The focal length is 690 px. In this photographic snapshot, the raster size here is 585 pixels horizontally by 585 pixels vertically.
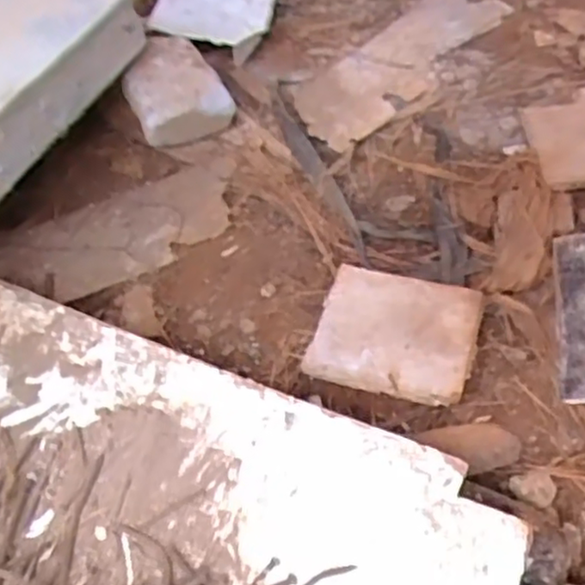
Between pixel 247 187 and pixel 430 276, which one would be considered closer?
pixel 430 276

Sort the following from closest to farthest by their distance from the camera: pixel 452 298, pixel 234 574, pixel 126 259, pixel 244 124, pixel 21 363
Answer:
pixel 234 574 → pixel 21 363 → pixel 452 298 → pixel 126 259 → pixel 244 124

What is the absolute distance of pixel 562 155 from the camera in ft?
1.801

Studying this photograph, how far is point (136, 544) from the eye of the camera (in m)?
0.357

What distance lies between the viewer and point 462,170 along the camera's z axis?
0.565m

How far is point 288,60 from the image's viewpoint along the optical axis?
655mm

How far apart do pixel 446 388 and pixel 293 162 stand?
0.241 meters

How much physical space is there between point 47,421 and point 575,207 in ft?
1.342

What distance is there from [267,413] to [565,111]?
382 millimetres

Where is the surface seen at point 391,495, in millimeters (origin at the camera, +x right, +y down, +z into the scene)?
(52, 107, 362)

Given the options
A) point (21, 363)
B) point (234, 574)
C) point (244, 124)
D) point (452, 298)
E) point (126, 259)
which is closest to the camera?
point (234, 574)

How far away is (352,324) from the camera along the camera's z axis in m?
0.478

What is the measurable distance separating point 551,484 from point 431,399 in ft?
0.279

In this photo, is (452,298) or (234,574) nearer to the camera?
(234,574)

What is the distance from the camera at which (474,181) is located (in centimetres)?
55.3

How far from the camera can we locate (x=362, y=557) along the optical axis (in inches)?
13.65

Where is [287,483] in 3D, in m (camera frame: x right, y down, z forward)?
(-0.003, 0.103, 0.370)

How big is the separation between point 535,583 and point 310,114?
40.7 cm

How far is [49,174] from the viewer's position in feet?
1.908

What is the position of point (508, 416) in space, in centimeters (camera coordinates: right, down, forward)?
(13.8, 8.0, 44.1)

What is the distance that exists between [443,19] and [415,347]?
0.377m

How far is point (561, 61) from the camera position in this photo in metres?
0.636

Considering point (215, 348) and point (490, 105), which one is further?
point (490, 105)
